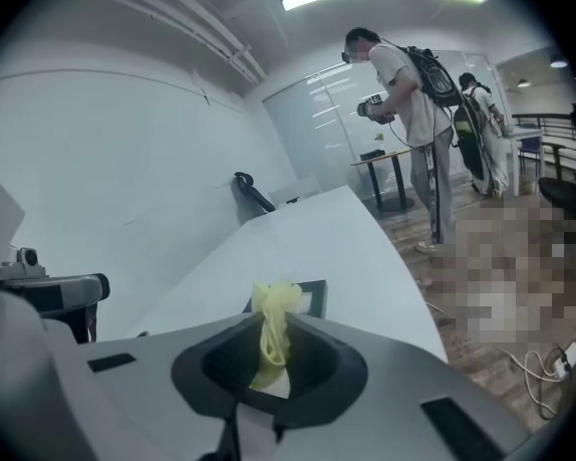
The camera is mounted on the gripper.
| further back: the point at (270, 362) or the point at (220, 152) | point at (220, 152) |
| shallower of the point at (202, 249) and the point at (410, 237) | point at (202, 249) |
| the point at (162, 168) compared to the point at (261, 265), nearer | point at (261, 265) |
